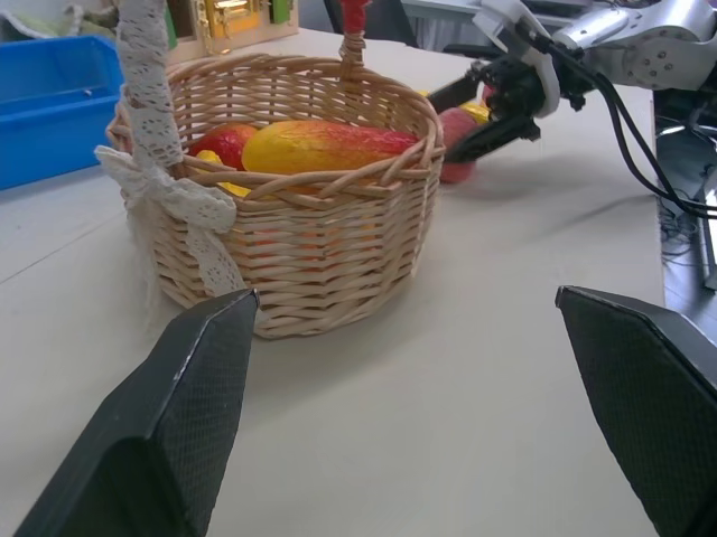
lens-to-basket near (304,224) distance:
205 mm
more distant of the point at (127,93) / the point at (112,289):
the point at (112,289)
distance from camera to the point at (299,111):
353 mm
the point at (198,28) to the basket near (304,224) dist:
581 mm
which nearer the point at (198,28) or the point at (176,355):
the point at (176,355)
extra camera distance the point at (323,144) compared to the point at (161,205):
66 mm
